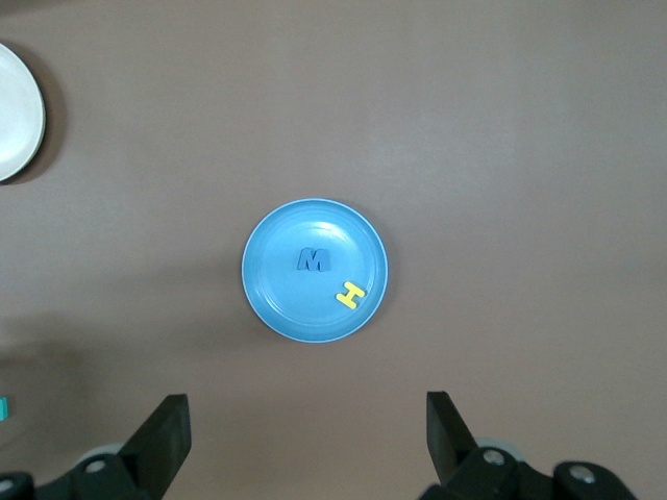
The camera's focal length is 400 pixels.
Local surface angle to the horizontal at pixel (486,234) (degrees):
0
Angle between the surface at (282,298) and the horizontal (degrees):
4
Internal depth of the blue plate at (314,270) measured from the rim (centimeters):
1.5
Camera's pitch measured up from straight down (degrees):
6
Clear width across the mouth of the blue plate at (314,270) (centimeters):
18.6
